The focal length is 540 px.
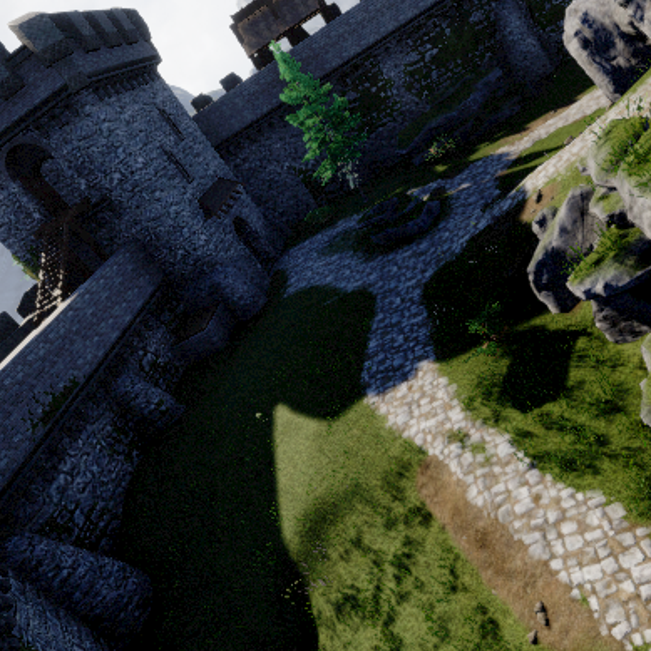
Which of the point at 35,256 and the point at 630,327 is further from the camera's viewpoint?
the point at 35,256

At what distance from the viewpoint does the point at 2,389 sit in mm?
20127

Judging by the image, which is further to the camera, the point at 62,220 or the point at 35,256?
the point at 35,256

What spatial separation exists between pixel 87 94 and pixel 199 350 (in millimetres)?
13717

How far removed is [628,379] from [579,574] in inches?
187

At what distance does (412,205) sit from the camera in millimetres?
26396

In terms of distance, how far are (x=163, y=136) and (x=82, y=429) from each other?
17.5 metres

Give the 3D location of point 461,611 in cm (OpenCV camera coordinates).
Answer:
(296, 612, 1141)

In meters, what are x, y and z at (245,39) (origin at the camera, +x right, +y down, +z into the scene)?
(-5.44, -20.22, 37.95)

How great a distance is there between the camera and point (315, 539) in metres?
15.9

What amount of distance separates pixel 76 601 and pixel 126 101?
24.1 m

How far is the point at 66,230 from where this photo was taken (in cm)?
2786

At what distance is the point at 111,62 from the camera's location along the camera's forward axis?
29306mm

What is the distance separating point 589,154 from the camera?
13131 mm

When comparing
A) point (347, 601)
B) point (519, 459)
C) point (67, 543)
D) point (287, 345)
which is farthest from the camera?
point (287, 345)

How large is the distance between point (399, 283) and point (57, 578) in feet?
51.6

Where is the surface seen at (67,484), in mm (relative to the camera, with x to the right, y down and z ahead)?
(-9382, 5838, 21189)

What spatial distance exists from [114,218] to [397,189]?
16.5 meters

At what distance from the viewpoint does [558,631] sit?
9364 millimetres

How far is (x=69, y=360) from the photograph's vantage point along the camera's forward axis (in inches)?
910

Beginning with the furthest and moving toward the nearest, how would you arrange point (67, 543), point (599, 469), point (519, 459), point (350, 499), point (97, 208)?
point (97, 208) > point (67, 543) > point (350, 499) > point (519, 459) > point (599, 469)

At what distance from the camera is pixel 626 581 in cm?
883

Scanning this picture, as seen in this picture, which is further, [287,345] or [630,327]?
[287,345]
